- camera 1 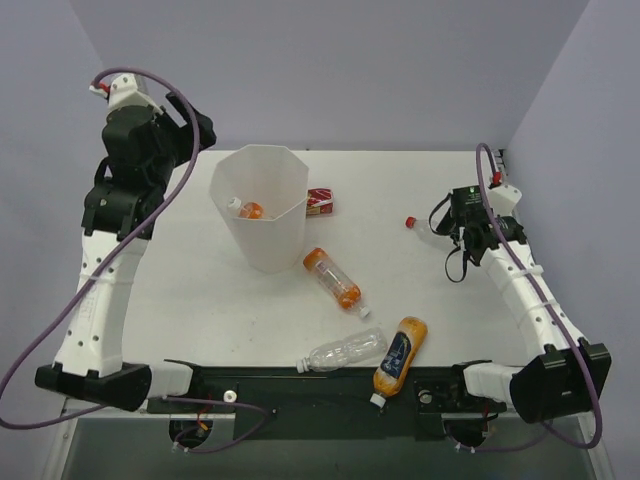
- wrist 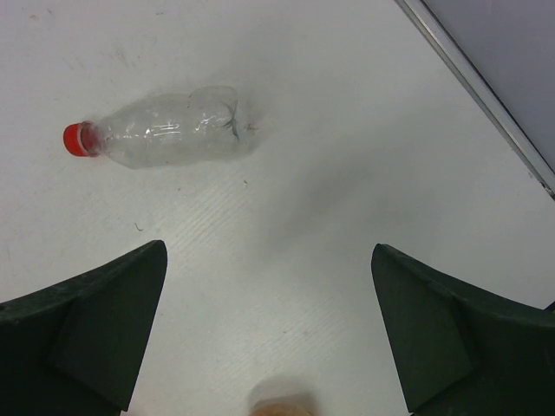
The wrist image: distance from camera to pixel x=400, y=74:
32.3 cm
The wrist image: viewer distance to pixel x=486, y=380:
6.8 cm
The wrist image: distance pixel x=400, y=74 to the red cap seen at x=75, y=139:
30.2 cm
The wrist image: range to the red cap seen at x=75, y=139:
29.3 cm
